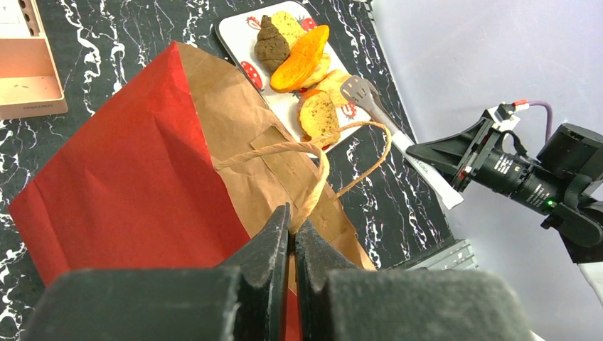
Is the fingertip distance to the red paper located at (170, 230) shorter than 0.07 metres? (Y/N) N
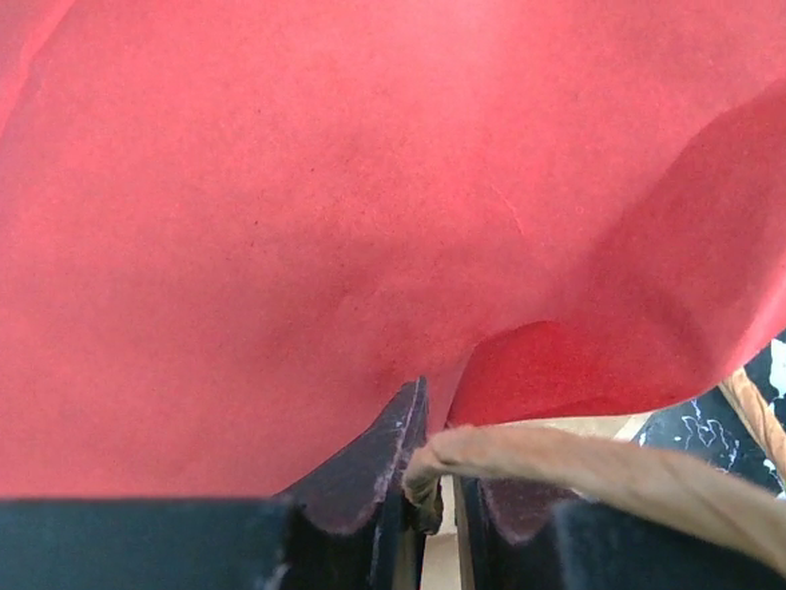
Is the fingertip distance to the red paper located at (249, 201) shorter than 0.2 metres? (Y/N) Y
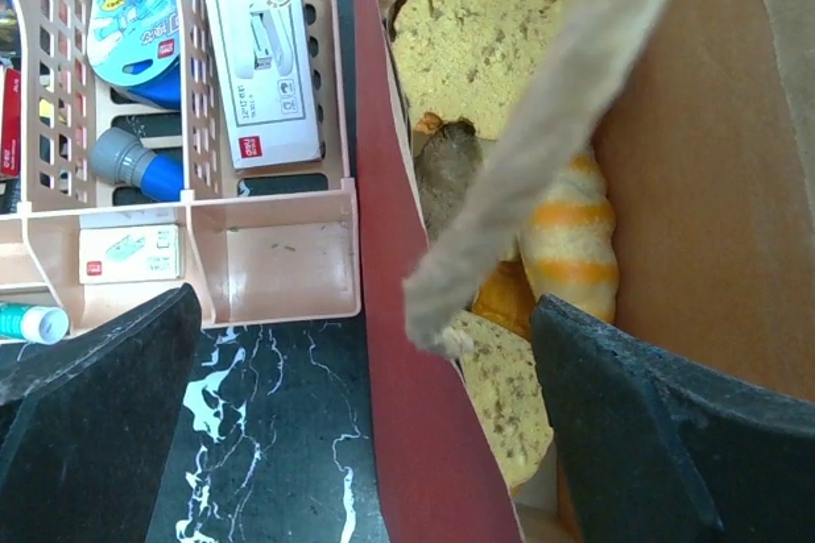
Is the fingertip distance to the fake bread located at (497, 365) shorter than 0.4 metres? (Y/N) Y
